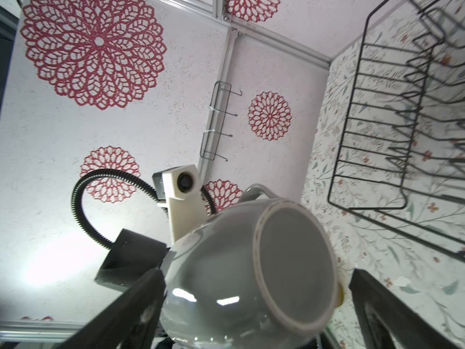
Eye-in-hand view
### How distant is the rack at (445, 91) from the gripper fingertips in cm? A rough figure will do. Don't use digits.
forty centimetres

